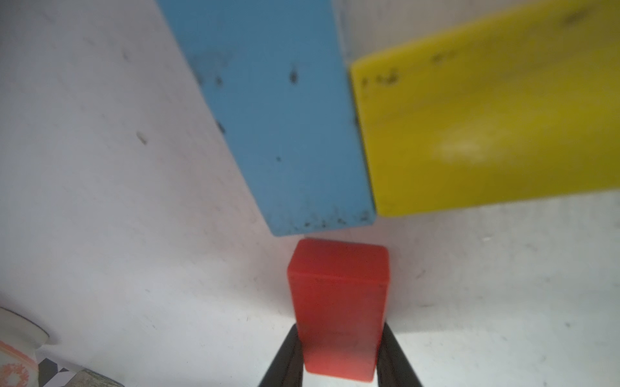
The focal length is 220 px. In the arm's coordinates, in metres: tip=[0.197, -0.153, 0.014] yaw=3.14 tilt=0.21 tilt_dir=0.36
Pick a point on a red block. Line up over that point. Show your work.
Red block: pixel (336, 295)
Going straight down, the gripper lands at: (327, 328)
Offset right in the image ≈ 0.006 m
Offset up in the image ≈ 0.037 m
Image right, in the arm's axes = (cos(yaw), sin(yaw)) = (cos(3.14), sin(3.14)) = (-1.000, 0.002)
Image up, in the arm's axes = (-sin(yaw), cos(yaw)) = (-0.002, -1.000)
Move = offset right × image right + offset up × image up = 0.006 × (-1.000, 0.002) + 0.037 × (-0.002, -1.000) = (-0.006, -0.037) m
Target = tip + move = (0.197, -0.153) + (-0.006, -0.037) = (0.191, -0.190) m
Distance to move = √((-0.006)² + (-0.037)²) = 0.037 m
Lined up already (within 0.02 m)? 0.037 ≥ 0.02, so no
